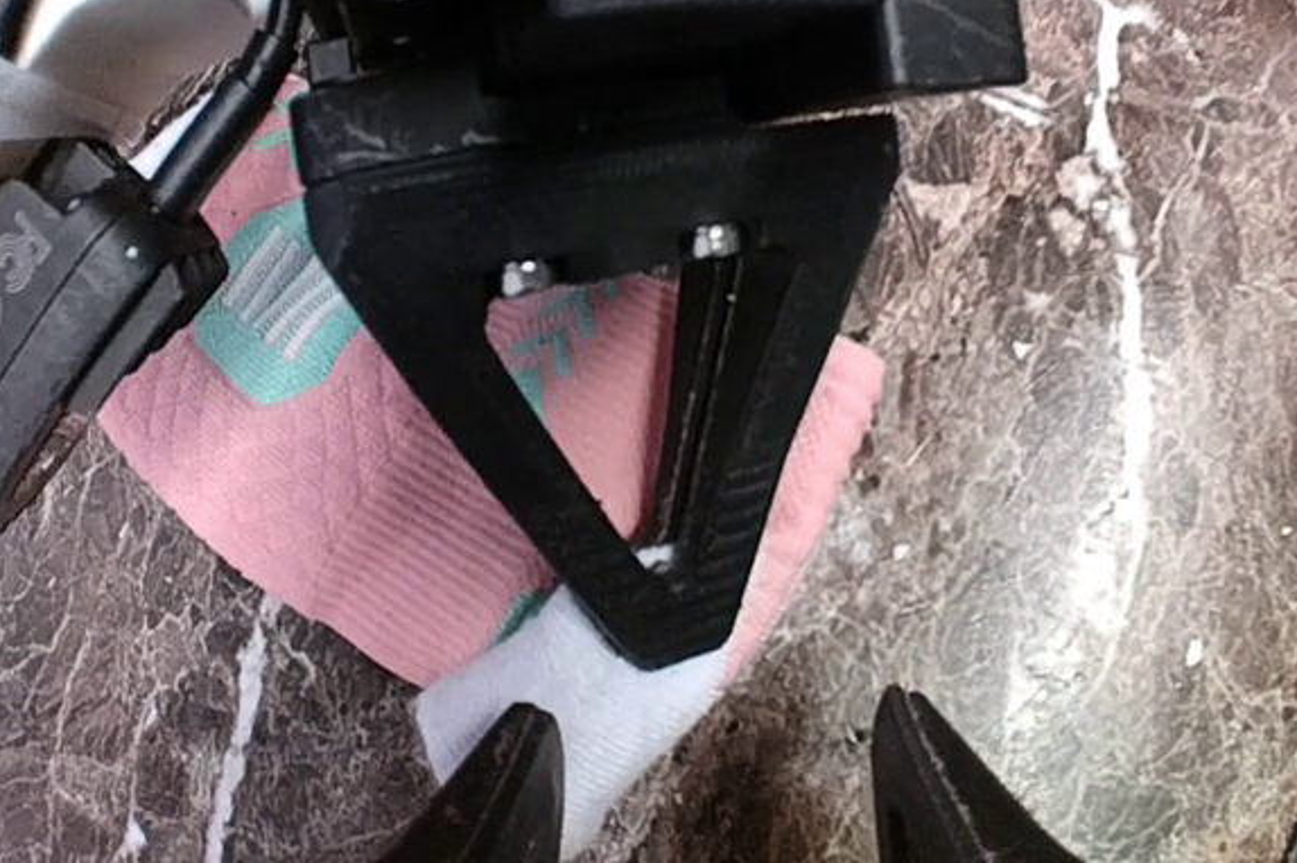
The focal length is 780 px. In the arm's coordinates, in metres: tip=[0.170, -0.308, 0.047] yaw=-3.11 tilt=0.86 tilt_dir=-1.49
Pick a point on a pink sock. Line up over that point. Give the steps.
Pink sock: pixel (335, 480)
Spot straight below the gripper: (727, 711)
Error right in the image ≈ -0.072 m
Error up in the image ≈ 0.039 m
Image right, in the arm's axes = (cos(yaw), sin(yaw)) = (cos(-3.11), sin(-3.11)) = (-1.000, -0.032)
Image up, in the arm's axes = (-sin(yaw), cos(yaw)) = (0.032, -1.000)
Move = error right * image right + error up * image up = -0.072 * (-1.000, -0.032) + 0.039 * (0.032, -1.000) = (0.073, -0.037) m
Target = tip + move = (0.170, -0.308) + (0.073, -0.037) = (0.243, -0.345) m
Distance to move = sqrt(0.073^2 + (-0.037)^2) = 0.082 m
Lined up already (within 0.02 m)? 0.082 >= 0.02, so no
